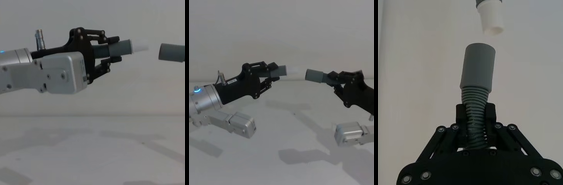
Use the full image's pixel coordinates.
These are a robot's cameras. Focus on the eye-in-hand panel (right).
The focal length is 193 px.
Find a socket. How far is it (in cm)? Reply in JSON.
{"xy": [479, 65], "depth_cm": 16.3}
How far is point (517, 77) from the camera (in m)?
0.45
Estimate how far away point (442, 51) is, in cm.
45.9
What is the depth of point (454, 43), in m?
0.46
